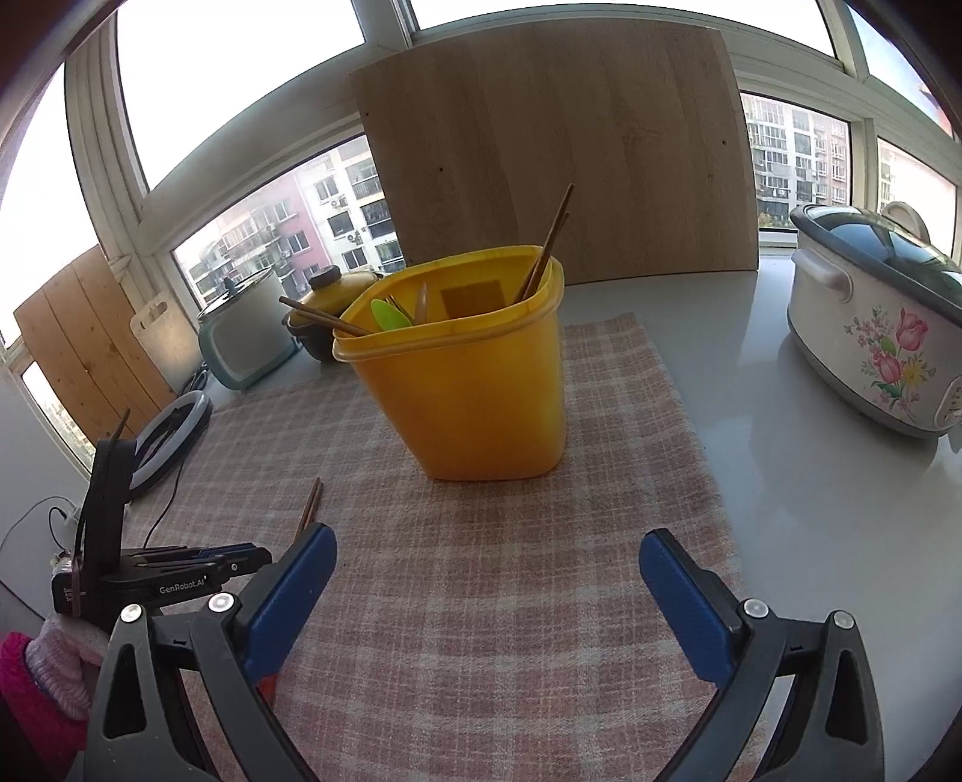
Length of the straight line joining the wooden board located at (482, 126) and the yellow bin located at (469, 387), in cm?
40.7 centimetres
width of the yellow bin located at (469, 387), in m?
0.125 metres
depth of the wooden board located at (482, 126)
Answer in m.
0.376 metres
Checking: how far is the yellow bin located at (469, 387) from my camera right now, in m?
0.206 metres
